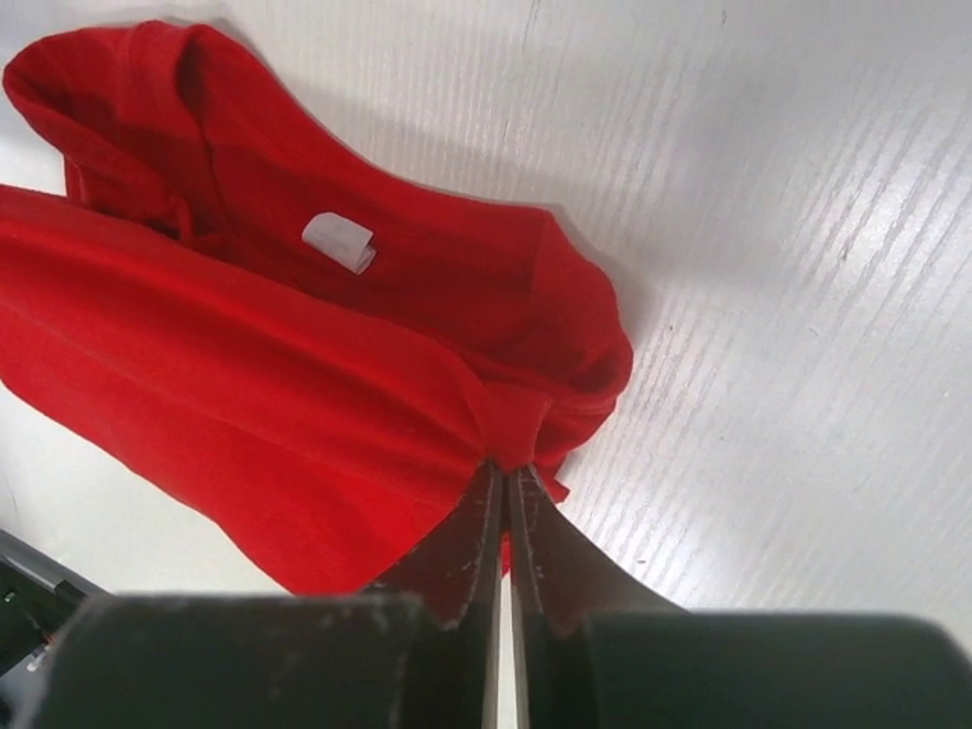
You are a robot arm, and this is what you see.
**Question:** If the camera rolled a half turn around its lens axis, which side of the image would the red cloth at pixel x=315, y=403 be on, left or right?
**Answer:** Right.

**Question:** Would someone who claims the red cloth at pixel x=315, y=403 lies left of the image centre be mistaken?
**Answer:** No.

